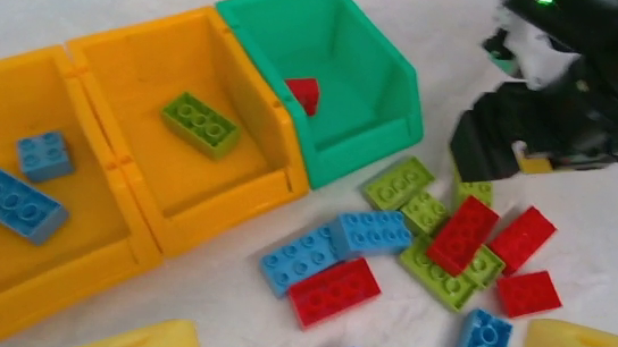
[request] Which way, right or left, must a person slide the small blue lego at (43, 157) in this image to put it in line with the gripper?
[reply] right
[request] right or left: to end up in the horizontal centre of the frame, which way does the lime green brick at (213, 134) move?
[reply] right
